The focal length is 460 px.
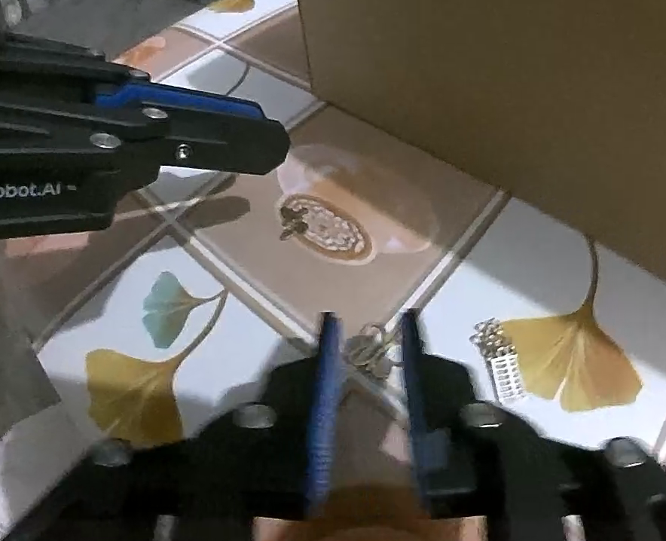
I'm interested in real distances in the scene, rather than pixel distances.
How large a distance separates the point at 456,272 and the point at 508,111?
5.8 cm

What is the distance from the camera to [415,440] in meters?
0.080

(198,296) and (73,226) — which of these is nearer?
(73,226)

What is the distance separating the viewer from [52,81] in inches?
4.88

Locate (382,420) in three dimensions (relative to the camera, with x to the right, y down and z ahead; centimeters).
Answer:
(1.4, 4.4, 13.0)

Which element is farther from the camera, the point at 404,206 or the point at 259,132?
the point at 404,206

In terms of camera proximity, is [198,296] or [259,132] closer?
[259,132]

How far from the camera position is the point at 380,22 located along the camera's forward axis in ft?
0.492

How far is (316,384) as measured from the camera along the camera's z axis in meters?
0.092

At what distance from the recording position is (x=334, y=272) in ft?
0.527

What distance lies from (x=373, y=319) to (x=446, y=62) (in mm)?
90

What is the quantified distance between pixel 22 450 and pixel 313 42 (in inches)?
8.09

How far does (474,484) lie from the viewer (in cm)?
6.7

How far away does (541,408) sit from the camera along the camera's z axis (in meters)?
0.124

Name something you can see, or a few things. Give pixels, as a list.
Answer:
- chain pendant (497, 355)

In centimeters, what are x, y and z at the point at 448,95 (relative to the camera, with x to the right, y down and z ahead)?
(4.1, -6.2, 15.4)

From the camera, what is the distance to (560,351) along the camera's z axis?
0.133 m

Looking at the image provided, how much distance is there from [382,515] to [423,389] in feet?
0.169
